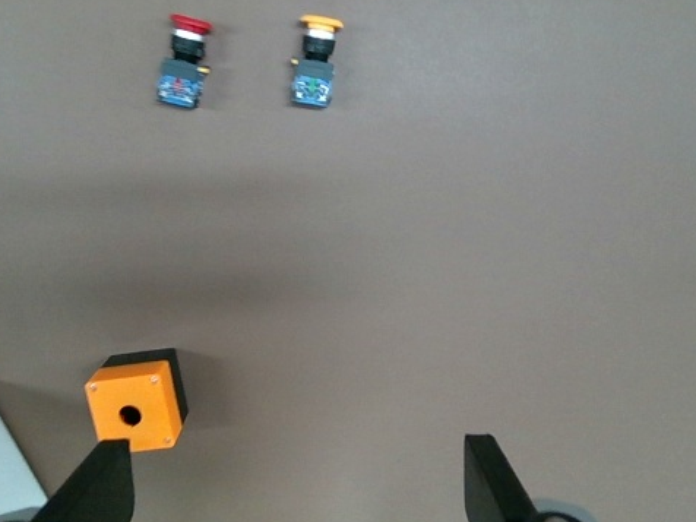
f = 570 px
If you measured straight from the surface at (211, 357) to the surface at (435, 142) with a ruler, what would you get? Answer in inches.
Around 12.4 inches
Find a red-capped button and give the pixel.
(184, 62)
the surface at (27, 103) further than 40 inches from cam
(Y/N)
N
